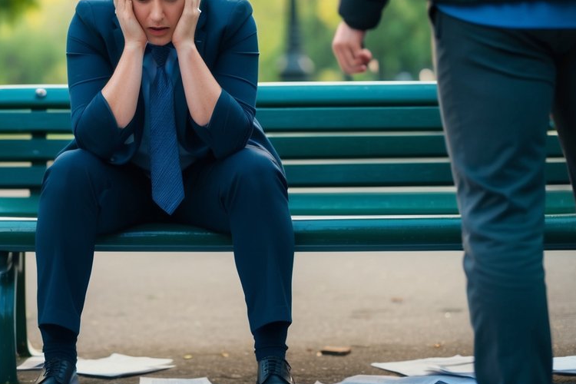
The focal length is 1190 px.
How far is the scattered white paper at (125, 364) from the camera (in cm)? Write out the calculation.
Edge pixels: (77, 372), (173, 360)
Physical size ≈ 36.0 cm
Apparent size = √((173 - 77)² + (372 - 360)²) = 97 px
Distance = focal length · physical size / apparent size = 1190 · 36.0 / 97 = 441.6 cm
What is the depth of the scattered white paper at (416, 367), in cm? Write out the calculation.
Edge pixels: (372, 364), (473, 366)
Physical size ≈ 36.3 cm
Apparent size = √((473 - 372)² + (366 - 364)²) = 101 px
Distance = focal length · physical size / apparent size = 1190 · 36.3 / 101 = 427.7 cm
